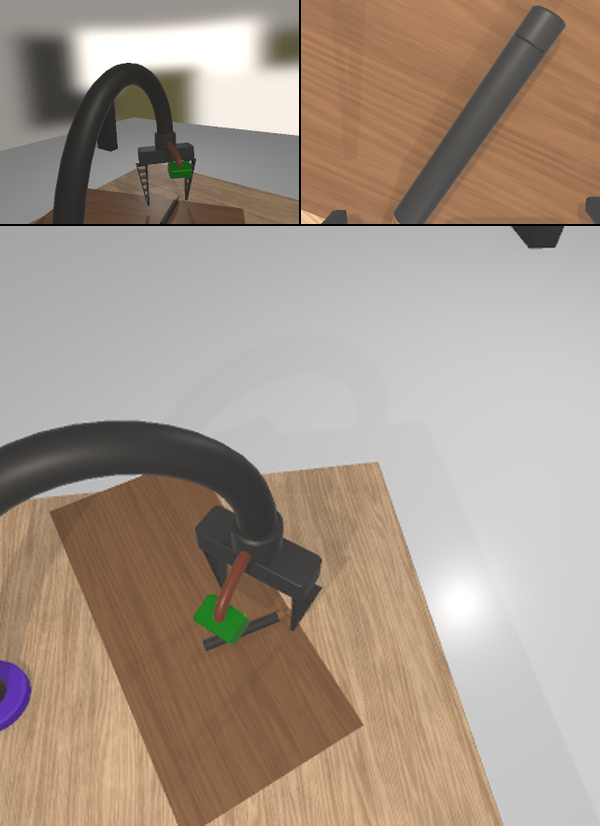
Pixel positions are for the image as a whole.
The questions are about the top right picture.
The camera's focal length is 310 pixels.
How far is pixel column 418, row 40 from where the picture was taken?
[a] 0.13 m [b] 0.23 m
a
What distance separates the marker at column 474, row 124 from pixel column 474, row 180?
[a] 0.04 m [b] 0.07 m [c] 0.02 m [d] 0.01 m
a
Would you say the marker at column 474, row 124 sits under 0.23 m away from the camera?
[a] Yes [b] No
a
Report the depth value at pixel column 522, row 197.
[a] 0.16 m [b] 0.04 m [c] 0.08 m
a
